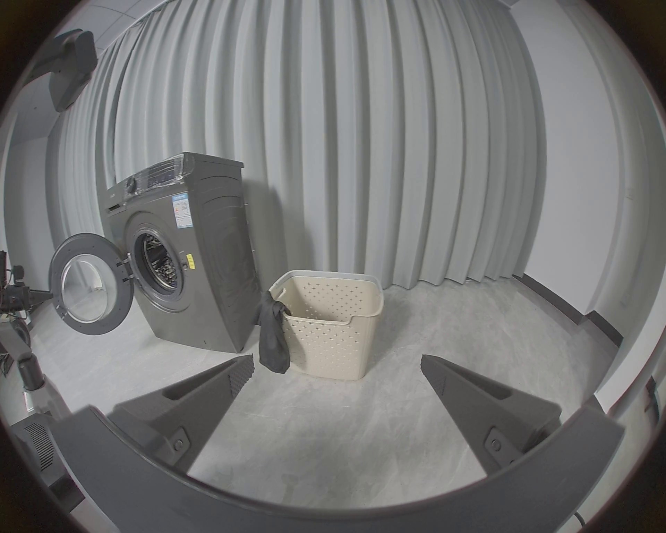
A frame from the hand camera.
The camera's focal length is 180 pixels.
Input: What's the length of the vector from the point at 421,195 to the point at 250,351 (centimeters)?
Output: 124.9 cm
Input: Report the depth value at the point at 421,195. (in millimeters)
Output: 960 mm
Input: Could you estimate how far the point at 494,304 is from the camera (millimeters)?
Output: 992 mm
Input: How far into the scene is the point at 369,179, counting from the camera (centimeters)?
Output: 98.5 cm
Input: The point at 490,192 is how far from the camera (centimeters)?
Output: 93.1 cm
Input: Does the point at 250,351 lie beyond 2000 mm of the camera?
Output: No
